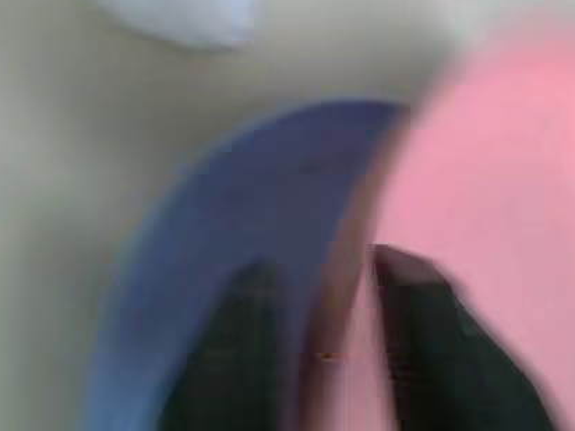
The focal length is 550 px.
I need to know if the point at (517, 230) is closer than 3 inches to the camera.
no
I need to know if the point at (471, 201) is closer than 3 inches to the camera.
no
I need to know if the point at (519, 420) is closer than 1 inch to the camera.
no
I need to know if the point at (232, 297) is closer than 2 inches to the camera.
no
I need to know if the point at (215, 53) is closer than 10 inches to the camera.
yes
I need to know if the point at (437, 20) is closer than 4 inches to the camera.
no
